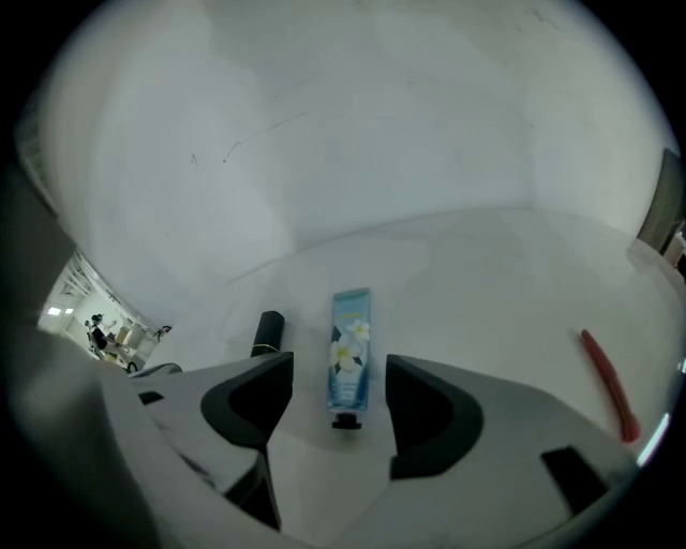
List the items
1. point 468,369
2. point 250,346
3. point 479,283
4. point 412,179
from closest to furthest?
point 468,369, point 479,283, point 250,346, point 412,179

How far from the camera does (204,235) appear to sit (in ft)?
0.85

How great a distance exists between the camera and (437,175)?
0.546ft

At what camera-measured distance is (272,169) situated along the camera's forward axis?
184 millimetres

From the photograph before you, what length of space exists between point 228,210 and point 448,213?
1.090ft

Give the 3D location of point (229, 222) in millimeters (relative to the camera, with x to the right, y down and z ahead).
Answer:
(-191, -89, 239)

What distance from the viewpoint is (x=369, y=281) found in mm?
162

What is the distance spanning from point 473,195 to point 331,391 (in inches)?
10.76

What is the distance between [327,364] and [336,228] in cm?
18.1

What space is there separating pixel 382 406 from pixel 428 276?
116 millimetres

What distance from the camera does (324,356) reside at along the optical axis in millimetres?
126

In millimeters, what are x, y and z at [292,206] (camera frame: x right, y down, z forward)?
(-71, -98, 218)

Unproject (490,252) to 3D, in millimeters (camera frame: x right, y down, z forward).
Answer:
(154, -23, 132)

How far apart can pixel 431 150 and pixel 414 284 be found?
0.525ft

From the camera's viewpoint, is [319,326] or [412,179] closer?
[319,326]

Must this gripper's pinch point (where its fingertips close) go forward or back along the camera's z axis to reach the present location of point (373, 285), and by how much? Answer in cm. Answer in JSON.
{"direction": "forward", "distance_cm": 5.1}

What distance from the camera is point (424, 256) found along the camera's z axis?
0.16 meters

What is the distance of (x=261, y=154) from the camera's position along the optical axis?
169 millimetres

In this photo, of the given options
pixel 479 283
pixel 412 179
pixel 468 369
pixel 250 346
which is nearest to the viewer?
pixel 468 369

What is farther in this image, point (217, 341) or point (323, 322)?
point (217, 341)

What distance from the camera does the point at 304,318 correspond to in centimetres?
15.8

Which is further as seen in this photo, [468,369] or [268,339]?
[268,339]

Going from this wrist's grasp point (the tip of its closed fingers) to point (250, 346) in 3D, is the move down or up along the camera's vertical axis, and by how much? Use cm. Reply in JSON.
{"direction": "down", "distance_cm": 2.7}

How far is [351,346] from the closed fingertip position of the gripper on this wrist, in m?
0.01

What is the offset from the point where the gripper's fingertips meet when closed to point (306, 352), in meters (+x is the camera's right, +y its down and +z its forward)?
(-0.024, 0.016, 0.027)

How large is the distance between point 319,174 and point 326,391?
0.755 ft

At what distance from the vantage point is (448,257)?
147mm
